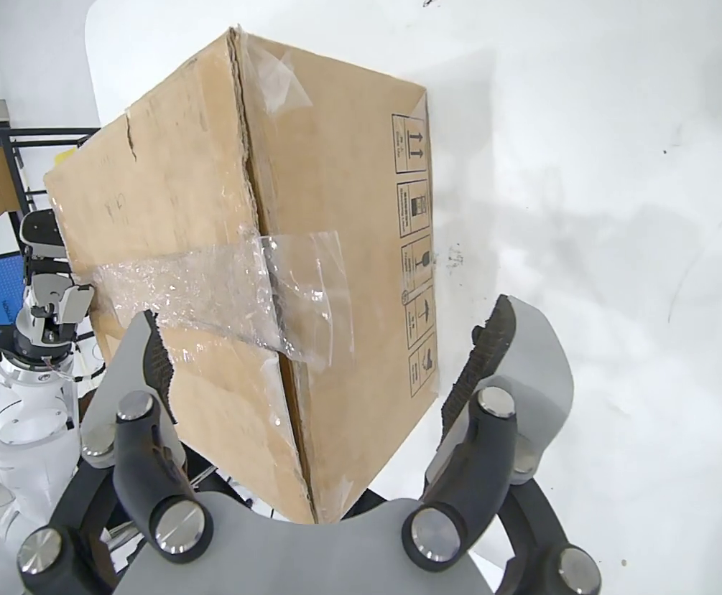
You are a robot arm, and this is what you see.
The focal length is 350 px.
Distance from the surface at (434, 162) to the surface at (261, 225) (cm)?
About 15.5 centimetres, straight-line.
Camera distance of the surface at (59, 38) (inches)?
I'd say 71.2 inches.
